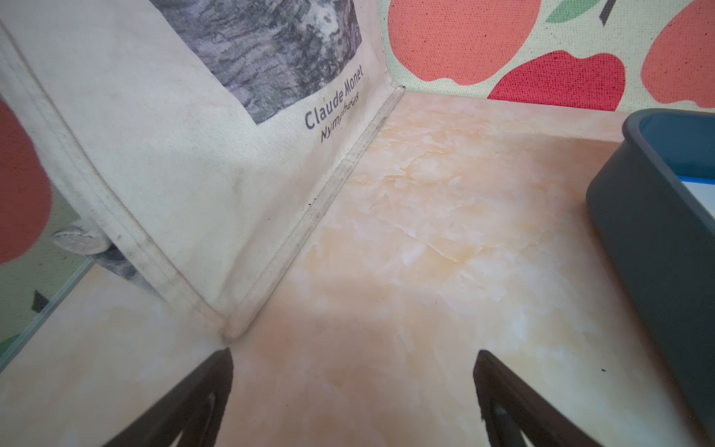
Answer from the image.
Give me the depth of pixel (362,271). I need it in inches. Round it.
7 inches
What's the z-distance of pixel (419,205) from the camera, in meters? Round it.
0.23 meters
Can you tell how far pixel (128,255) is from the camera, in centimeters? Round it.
13 centimeters
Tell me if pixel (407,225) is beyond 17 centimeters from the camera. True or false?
true
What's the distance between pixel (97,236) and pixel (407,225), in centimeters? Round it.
22 centimeters
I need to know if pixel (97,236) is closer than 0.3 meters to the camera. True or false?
true
